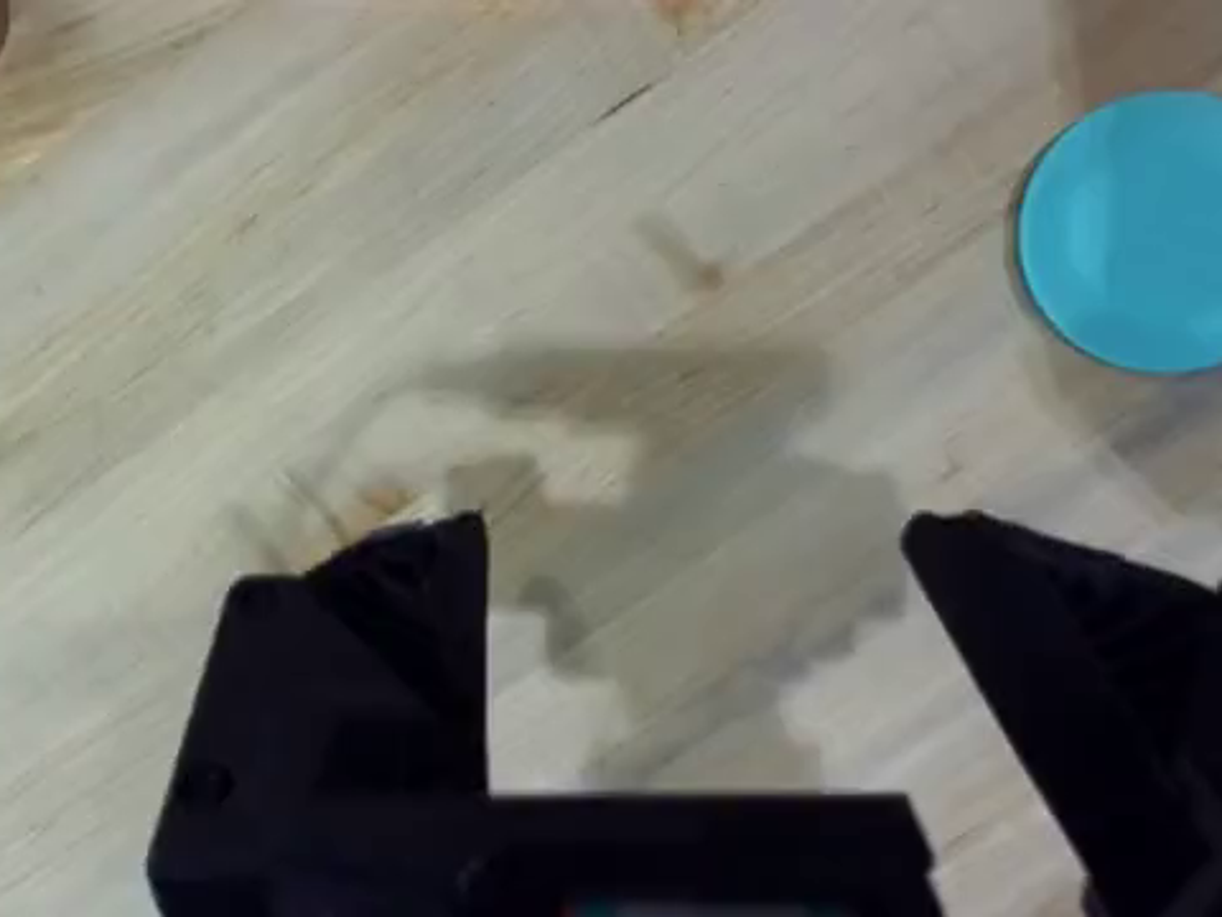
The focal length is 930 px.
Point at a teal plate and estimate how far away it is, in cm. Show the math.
Position in the image: (1164, 205)
Edge pixels: (1163, 92), (1163, 373)
Span in the image = 373 - 92 = 281 px
Real span ≈ 11.5 cm
Depth = focal length * real span / span in the image = 930 * 11.5 / 281 = 38.1 cm
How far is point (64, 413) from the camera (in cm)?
42.6
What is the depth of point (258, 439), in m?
0.418
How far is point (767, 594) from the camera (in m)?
0.398
